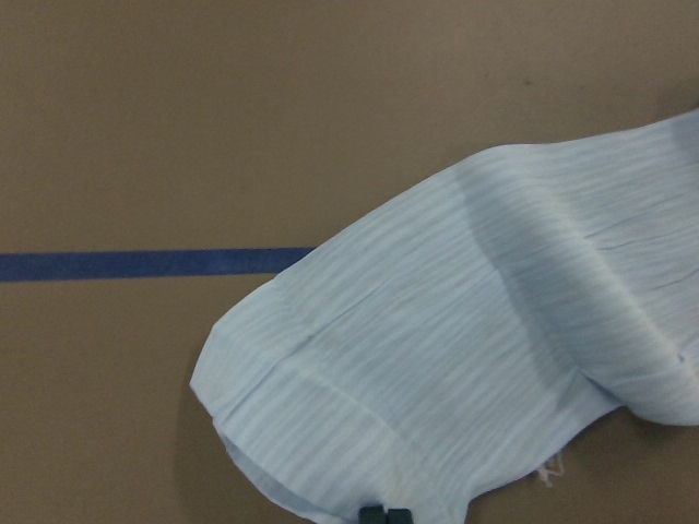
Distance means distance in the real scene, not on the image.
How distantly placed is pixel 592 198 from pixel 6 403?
0.251 m

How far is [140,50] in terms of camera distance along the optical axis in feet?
0.689

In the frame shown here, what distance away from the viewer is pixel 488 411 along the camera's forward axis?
202 mm

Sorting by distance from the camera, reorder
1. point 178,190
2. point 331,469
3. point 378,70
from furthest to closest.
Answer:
point 378,70, point 178,190, point 331,469

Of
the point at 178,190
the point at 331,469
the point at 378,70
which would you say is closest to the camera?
the point at 331,469

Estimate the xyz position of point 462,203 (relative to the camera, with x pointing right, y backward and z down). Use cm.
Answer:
(4.8, -21.6, -2.6)

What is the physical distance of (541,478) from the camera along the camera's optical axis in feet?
0.684

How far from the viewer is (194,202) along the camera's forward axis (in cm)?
20.3

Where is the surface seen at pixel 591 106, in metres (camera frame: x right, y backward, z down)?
(0.122, -0.256, -0.080)

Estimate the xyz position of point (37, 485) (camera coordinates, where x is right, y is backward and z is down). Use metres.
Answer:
(-0.106, -0.172, 0.075)

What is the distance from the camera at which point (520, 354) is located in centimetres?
20.8

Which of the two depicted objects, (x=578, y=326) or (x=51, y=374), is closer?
(x=51, y=374)

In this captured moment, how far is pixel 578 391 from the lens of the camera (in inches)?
8.30

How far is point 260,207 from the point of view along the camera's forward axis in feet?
0.685

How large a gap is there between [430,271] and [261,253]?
6.9 centimetres

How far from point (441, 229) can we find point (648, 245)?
0.100m

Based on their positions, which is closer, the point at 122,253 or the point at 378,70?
the point at 122,253

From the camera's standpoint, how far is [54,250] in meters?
0.188

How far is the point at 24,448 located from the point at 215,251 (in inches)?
3.70

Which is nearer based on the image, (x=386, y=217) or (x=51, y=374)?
(x=51, y=374)

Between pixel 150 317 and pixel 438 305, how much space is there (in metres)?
0.111

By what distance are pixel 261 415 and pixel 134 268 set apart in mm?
73

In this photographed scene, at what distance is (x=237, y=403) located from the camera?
18.2cm
